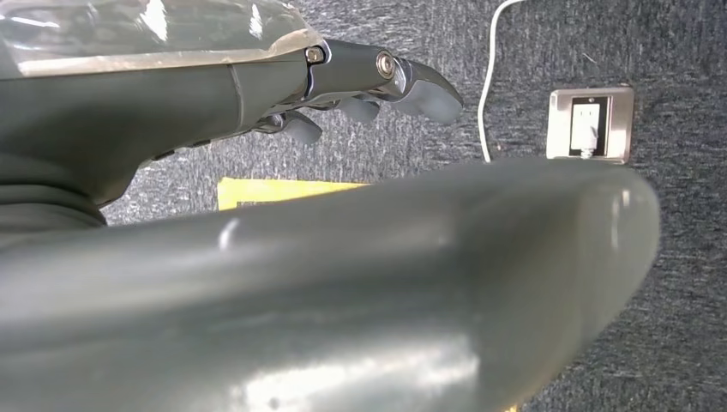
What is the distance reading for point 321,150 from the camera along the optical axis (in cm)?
65.7

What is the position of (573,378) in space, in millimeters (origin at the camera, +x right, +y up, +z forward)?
(350, -283, 614)

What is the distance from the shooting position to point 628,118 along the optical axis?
0.54 m

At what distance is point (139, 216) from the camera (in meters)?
0.77

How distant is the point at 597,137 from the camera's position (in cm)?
55.2

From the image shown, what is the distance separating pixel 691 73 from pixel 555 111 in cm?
18.3

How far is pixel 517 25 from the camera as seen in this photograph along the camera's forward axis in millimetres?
558

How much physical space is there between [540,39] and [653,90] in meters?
0.18

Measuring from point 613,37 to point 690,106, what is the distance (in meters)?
0.15

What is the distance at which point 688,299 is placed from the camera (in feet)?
1.84

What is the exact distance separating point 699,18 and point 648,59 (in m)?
0.07

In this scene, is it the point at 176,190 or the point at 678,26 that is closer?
the point at 678,26

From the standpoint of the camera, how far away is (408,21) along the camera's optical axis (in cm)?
59.3

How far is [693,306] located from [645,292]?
2.74 inches

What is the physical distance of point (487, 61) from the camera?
576 mm

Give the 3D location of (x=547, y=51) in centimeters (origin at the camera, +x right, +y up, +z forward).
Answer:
(27.5, 24.0, 55.4)

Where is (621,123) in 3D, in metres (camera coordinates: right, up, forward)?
(0.380, 0.128, 0.542)

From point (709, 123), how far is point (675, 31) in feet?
0.46

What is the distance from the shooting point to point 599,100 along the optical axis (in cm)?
54.5

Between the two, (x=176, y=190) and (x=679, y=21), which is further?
(x=176, y=190)
